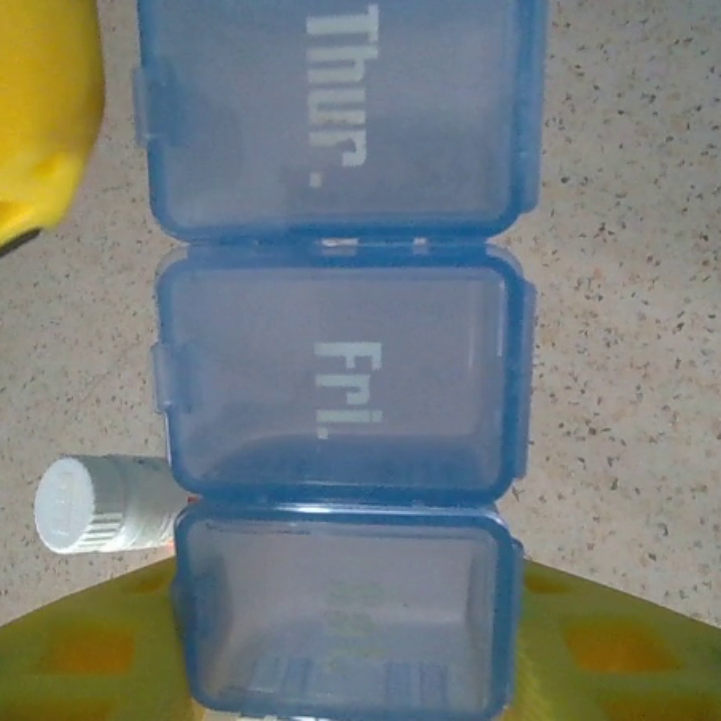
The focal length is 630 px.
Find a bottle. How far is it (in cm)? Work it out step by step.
Position in the image: (101, 503)
Edge pixels: (112, 455), (112, 551)
Apparent size = 551 - 455 = 96 px
True size ≈ 4.1 cm
Depth = focal length · true size / apparent size = 630 · 4.1 / 96 = 26.9 cm
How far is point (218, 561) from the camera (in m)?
0.071
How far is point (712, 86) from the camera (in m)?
0.237
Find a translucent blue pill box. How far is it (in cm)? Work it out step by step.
Position in the image: (330, 613)
Edge pixels: (178, 609), (517, 620)
Apparent size = √((517 - 178)² + (620 - 609)²) = 339 px
True size ≈ 3.9 cm
Depth = focal length · true size / apparent size = 630 · 3.9 / 339 = 7.2 cm
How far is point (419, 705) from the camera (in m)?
0.072
